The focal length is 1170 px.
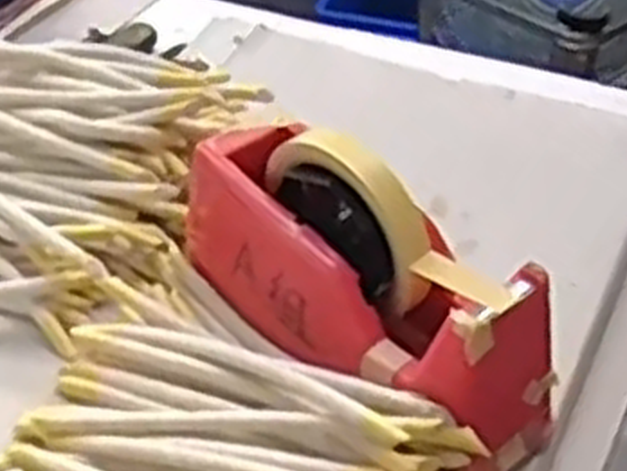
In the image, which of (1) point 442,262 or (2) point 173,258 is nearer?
(1) point 442,262

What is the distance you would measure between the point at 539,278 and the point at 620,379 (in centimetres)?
26.9

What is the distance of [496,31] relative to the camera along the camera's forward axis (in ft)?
5.50

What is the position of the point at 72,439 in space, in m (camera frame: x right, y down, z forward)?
(-0.108, 0.091, 0.527)

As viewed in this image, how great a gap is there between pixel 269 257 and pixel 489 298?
11.2cm

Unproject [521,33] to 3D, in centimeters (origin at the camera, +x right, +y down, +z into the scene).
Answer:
(29.4, -28.5, 164.5)

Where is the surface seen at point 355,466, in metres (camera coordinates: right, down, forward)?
(0.017, 0.095, 0.483)

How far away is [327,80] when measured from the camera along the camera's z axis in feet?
2.85

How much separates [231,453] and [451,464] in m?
0.09

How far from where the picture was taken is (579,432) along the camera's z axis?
762mm

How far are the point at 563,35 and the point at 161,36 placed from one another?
0.79 metres

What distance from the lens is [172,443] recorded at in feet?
1.66

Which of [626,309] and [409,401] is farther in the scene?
[626,309]

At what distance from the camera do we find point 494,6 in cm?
163.9

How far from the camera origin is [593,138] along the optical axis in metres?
0.81

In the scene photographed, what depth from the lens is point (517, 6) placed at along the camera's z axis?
160.8 cm

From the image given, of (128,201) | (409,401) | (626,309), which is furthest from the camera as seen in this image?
(626,309)

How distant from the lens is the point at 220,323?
0.59 metres

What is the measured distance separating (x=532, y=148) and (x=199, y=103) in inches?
10.94

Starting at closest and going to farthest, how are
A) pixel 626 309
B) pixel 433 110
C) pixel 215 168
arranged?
pixel 215 168 < pixel 626 309 < pixel 433 110

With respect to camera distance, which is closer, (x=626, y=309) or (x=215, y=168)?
(x=215, y=168)

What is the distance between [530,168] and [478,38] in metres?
0.94

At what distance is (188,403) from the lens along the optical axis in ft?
1.74
